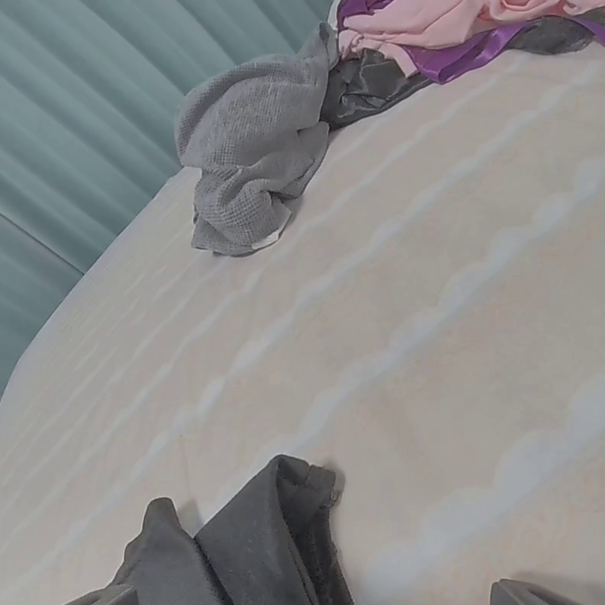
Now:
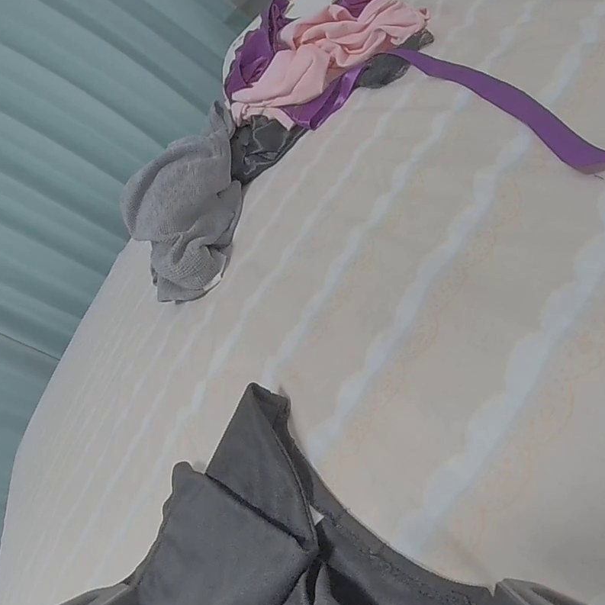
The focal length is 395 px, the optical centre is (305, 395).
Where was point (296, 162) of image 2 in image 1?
[412, 116]
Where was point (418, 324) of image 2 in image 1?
out of view
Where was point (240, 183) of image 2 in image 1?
[329, 126]
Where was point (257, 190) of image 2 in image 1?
[350, 138]
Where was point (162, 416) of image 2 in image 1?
[159, 401]
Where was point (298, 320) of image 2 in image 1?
[386, 346]
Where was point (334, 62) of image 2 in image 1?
[486, 11]
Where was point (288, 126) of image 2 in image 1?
[408, 71]
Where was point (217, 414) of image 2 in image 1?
[227, 447]
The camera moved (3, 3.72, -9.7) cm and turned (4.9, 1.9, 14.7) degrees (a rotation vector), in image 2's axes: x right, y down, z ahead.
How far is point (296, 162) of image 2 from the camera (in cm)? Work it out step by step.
Match in image 1: (412, 116)
Lens distortion: too large to triangulate
Estimated depth ~ 39.9 cm
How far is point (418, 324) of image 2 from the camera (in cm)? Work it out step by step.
Match in image 1: out of view, so can't triangulate
Estimated depth ~ 19.4 cm
